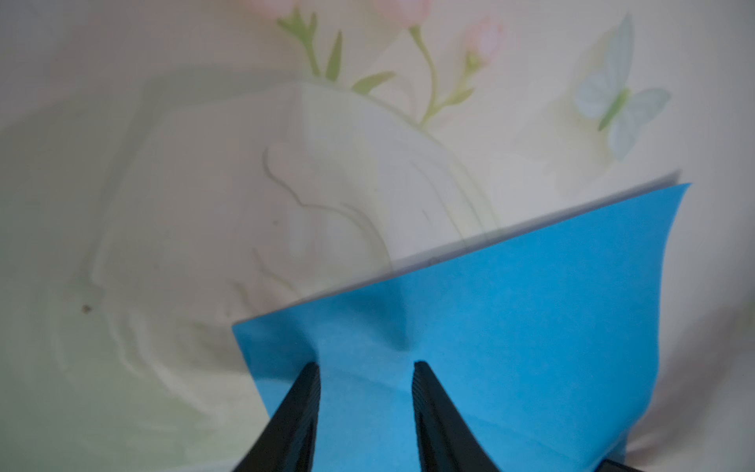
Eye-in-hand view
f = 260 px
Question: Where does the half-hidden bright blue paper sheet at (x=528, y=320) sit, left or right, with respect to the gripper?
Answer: Right.

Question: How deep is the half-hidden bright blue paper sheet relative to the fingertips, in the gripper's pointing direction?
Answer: About 25 mm.

